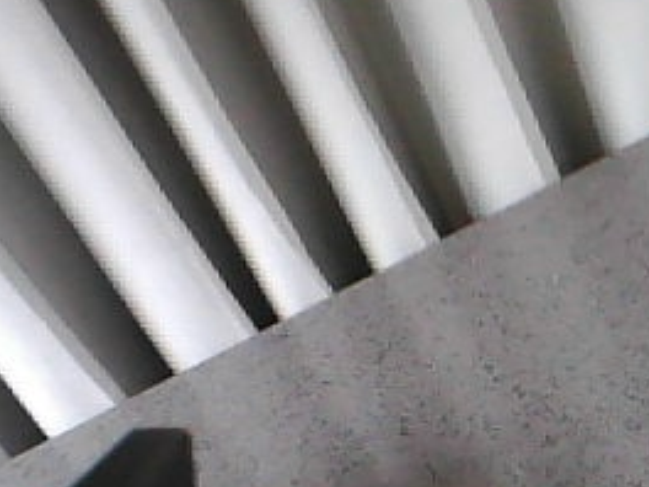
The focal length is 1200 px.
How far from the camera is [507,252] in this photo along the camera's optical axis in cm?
78.5

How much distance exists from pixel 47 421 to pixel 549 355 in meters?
0.345

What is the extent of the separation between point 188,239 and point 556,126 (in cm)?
25.8

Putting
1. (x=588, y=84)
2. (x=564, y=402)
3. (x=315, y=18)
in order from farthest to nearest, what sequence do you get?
1. (x=588, y=84)
2. (x=315, y=18)
3. (x=564, y=402)

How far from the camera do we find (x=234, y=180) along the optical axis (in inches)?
30.40

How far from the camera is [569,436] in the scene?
25.27 inches

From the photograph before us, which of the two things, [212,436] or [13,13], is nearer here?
[13,13]

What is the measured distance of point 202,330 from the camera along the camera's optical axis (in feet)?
2.718

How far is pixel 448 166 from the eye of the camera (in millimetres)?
808

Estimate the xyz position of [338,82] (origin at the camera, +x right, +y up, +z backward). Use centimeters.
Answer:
(0.8, 9.9, -74.4)

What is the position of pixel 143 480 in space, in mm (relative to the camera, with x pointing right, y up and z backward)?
(-15, -20, -104)

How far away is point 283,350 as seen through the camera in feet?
2.651

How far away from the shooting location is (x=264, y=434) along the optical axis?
0.752 m

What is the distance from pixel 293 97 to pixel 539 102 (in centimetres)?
17.0

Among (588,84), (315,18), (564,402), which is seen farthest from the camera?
(588,84)

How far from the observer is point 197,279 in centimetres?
80.7

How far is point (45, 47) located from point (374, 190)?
21.9 centimetres

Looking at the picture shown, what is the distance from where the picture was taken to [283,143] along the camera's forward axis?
2.591ft

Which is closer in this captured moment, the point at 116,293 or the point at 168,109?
the point at 168,109

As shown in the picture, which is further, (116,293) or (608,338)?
(116,293)

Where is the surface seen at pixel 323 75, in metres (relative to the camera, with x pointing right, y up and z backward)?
(-0.001, 0.103, -0.740)

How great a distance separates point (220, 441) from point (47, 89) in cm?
23.5

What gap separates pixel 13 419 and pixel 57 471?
70mm
